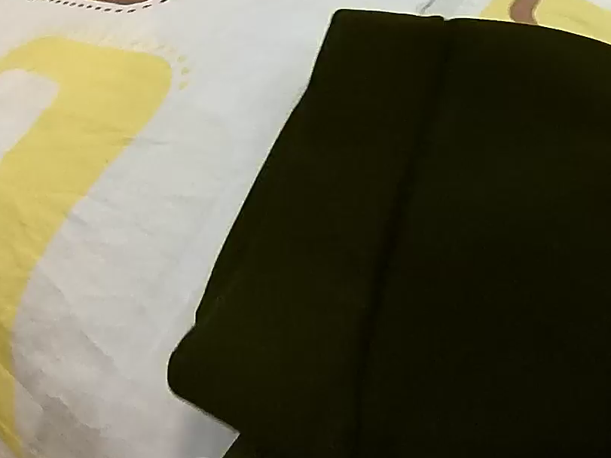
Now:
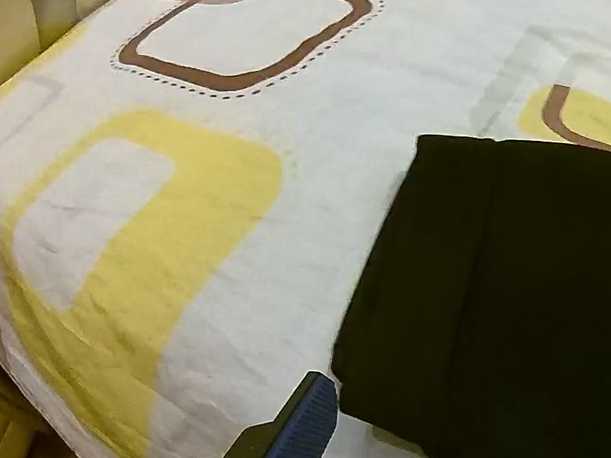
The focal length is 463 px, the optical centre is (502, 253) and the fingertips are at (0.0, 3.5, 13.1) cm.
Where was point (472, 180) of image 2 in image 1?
[410, 69]
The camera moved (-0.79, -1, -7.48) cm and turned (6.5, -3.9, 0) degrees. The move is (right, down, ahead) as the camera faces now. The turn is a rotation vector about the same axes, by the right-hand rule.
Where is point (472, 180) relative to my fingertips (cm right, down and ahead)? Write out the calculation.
Same point in image 1: (410, 69)
Lens distortion: too large to triangulate
Depth ≈ 24.2 cm
Right of the camera = (x - centre x) × depth / focal length = (472 - 502) × 24.2 / 463 = -1.6 cm
Down from the camera = (y - centre y) × depth / focal length = (180 - 253) × 24.2 / 463 = -3.8 cm
Offset = (right, down, depth) - fingertips = (-1.6, -3.8, 24.2) - (0.0, 3.5, 13.1) = (-1.6, -7.3, 11.1) cm
Between the fingers? no
